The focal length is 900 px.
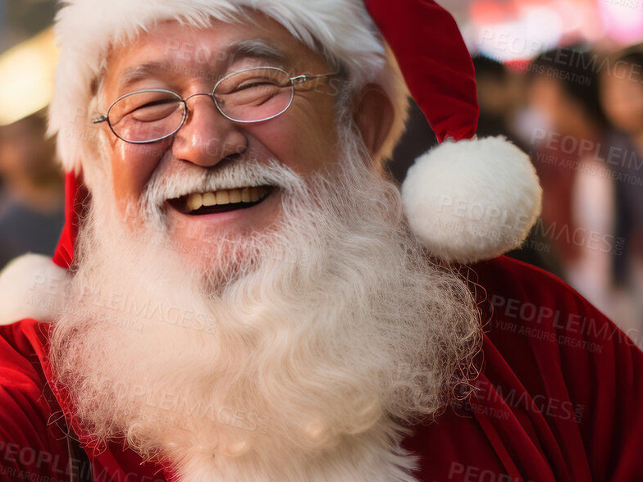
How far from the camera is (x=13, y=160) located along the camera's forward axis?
4399mm

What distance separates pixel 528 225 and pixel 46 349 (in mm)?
1049

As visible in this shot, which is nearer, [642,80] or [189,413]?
[189,413]

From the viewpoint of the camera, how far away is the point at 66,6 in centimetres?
208

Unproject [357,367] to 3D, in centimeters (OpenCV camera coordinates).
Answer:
(7, 25, 179)

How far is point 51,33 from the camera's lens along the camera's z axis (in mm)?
2224

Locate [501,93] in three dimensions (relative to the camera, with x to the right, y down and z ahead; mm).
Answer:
(980, -816, 5269)

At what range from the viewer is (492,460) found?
5.77 feet

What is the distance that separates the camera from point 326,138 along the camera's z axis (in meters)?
1.99

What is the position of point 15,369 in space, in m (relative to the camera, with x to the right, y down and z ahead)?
(-0.62, 0.26, 1.75)

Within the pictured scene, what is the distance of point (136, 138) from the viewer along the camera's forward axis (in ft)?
6.01

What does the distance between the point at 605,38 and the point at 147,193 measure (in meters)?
15.9

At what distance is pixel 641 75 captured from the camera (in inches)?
201

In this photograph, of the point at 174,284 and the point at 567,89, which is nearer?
the point at 174,284

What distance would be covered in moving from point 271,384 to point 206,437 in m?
0.16

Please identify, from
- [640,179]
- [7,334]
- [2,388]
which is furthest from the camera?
[640,179]

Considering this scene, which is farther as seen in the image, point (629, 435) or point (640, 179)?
point (640, 179)

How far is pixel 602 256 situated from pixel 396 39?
397 centimetres

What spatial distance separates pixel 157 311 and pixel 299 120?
500 mm

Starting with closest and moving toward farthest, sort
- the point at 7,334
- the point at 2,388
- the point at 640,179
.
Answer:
the point at 2,388 < the point at 7,334 < the point at 640,179

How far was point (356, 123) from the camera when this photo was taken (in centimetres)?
218

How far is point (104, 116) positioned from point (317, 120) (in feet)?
1.51

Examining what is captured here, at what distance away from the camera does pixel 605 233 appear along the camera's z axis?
5.51 metres
